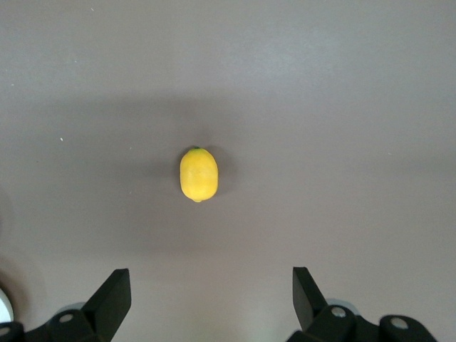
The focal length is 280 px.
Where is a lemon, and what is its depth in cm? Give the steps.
Pixel: (198, 165)
Edge pixels: (199, 147), (199, 201)
Apparent size = 201 − 147 = 54 px
Actual size ≈ 8.9 cm
Depth = focal length × actual size / apparent size = 280 × 8.9 / 54 = 46.1 cm
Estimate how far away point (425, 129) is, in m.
0.458
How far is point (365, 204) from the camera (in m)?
0.502
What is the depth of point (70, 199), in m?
0.506
